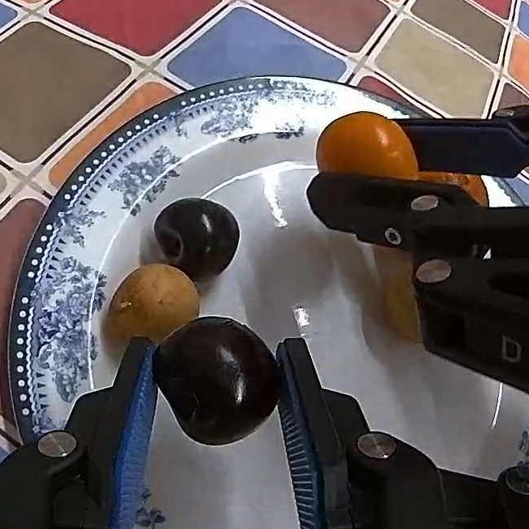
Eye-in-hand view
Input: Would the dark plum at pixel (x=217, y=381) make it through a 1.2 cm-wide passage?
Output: Nope.
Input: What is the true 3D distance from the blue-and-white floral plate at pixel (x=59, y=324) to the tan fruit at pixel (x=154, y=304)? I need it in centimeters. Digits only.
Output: 3.2
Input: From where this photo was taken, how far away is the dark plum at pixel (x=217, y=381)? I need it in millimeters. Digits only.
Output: 103
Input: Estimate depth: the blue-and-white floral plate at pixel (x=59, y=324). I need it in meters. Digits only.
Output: 0.145
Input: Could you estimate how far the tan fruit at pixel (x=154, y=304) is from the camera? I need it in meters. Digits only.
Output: 0.139
